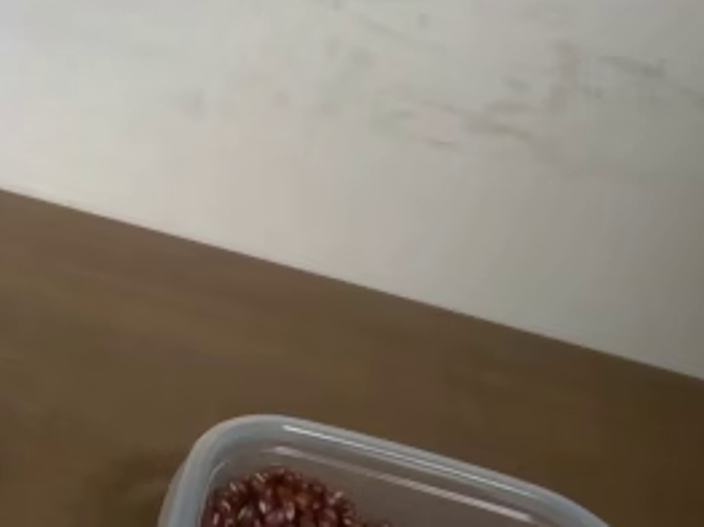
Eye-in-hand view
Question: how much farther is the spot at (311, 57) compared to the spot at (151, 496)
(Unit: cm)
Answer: 23.0 centimeters farther.

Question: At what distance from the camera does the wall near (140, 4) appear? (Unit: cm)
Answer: Roughly 57.4 centimeters from the viewpoint.

